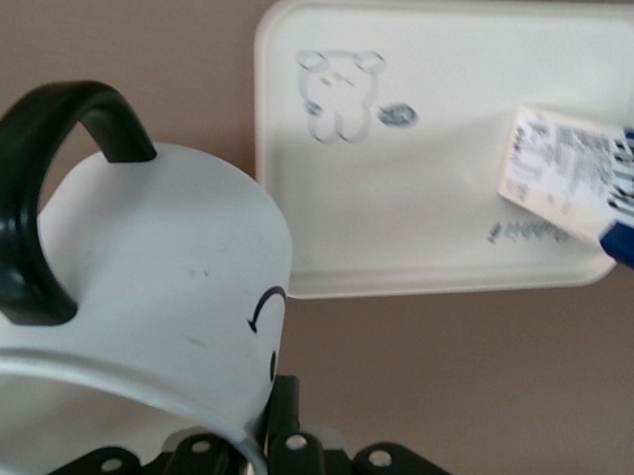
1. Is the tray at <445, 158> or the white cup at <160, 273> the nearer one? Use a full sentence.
Between the tray at <445, 158> and the white cup at <160, 273>, the one that comes first in depth is the white cup.
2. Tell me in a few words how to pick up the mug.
Grip its black handle.
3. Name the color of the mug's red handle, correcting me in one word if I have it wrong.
Black
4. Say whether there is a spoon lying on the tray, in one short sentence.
No, there is no spoon on the tray.
